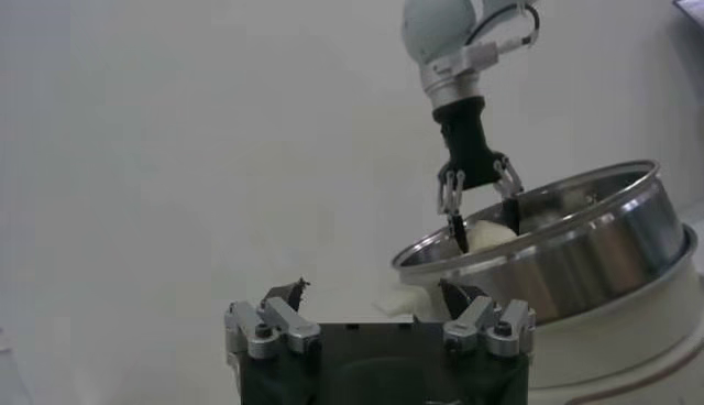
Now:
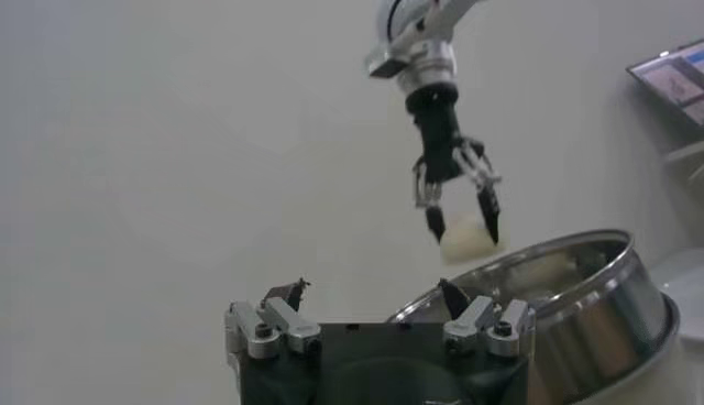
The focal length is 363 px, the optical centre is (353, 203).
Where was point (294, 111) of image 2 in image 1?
[312, 50]
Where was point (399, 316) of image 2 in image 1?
[417, 247]
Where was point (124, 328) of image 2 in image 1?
[157, 261]
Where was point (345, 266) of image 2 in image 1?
[364, 207]
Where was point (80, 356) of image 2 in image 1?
[120, 284]
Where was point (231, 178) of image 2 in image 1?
[251, 119]
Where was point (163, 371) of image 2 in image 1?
[194, 300]
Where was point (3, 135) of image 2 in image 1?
[32, 76]
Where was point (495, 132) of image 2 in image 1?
[520, 73]
